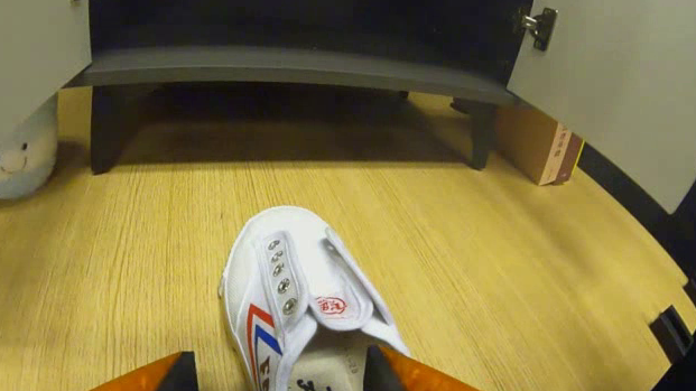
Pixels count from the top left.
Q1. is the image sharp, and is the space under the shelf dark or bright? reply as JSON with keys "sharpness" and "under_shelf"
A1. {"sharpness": "slightly soft", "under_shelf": "dark"}

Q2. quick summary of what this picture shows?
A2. A gripper's orange and black fingertips are at a white sneaker on a wood-grain surface, in front of a dark cabinet with its pale doors open.

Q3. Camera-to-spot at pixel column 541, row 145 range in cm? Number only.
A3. 46.5

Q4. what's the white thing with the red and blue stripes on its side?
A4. It's a white canvas sneaker with no laces in it.

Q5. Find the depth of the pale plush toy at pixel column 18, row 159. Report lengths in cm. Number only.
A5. 21.9

